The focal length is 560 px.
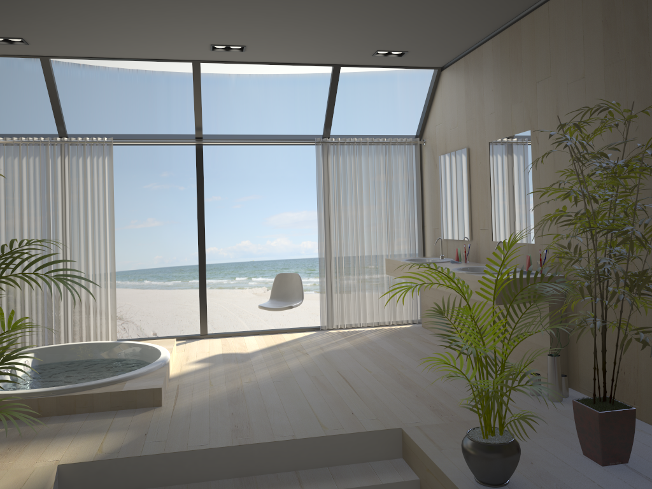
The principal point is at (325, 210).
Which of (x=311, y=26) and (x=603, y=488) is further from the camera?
(x=311, y=26)

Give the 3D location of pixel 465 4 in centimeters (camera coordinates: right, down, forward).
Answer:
(102, -151, 413)

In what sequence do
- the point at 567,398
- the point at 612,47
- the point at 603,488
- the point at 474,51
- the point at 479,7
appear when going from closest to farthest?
the point at 603,488 < the point at 612,47 < the point at 567,398 < the point at 479,7 < the point at 474,51

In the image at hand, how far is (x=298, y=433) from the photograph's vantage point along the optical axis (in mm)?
3195

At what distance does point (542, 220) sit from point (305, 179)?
538 inches

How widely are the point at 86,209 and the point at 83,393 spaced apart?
2.43 meters

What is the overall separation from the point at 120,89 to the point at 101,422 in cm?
1341

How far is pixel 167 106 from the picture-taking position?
1580 centimetres

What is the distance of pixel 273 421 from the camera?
340cm

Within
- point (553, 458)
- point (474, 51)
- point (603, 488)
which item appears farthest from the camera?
point (474, 51)

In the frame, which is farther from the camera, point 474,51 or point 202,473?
point 474,51

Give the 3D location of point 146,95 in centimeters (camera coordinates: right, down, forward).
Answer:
(-496, -318, 1561)

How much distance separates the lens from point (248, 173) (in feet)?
53.4

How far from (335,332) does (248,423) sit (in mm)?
2770

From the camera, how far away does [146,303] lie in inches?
609

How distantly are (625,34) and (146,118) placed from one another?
14098mm

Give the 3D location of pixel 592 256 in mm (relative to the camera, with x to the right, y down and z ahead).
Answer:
(1712, 293, 3621)

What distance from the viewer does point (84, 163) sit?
564 cm

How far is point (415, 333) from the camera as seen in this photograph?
5.89 metres

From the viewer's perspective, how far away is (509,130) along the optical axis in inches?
180

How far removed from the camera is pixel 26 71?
14047 millimetres

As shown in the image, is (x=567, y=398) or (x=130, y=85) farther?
(x=130, y=85)

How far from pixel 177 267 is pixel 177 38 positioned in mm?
11850
